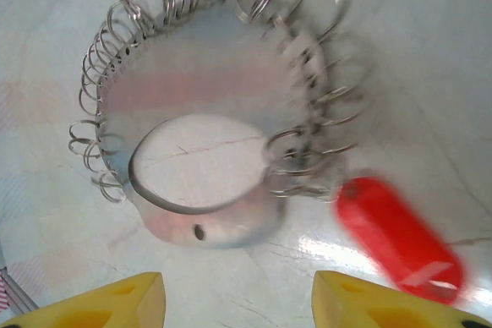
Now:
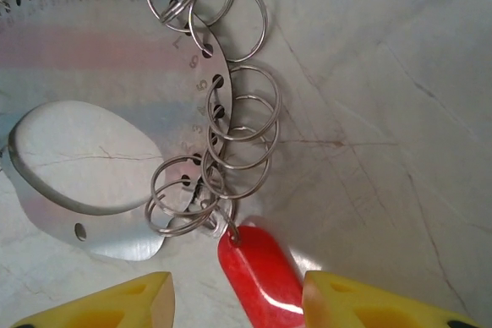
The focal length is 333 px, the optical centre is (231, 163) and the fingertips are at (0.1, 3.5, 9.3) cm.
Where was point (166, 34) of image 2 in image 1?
[253, 33]
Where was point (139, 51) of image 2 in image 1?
[230, 56]
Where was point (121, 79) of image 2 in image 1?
[219, 85]
